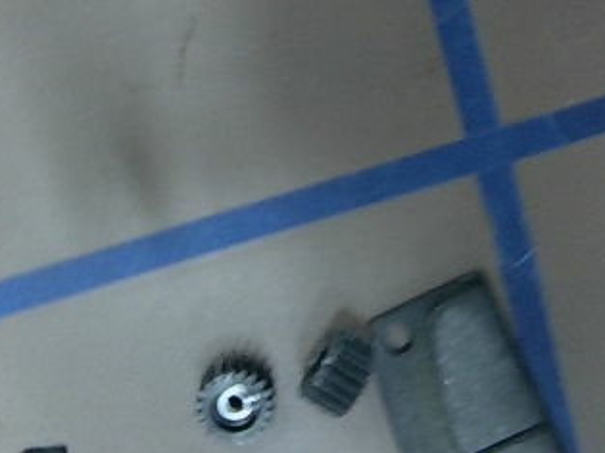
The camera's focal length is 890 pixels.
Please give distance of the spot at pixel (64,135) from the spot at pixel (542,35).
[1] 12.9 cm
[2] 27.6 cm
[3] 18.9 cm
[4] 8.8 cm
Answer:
[1] 12.9 cm
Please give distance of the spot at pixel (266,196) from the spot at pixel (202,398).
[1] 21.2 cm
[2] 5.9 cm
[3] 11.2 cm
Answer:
[2] 5.9 cm
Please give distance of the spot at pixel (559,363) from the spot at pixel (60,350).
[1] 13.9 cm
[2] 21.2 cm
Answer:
[1] 13.9 cm
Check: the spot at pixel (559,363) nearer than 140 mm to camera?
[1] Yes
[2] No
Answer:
[2] No
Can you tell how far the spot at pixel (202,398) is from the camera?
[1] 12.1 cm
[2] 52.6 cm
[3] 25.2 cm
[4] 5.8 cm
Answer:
[3] 25.2 cm
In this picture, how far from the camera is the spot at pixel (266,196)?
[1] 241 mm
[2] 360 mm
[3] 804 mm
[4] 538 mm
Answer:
[1] 241 mm
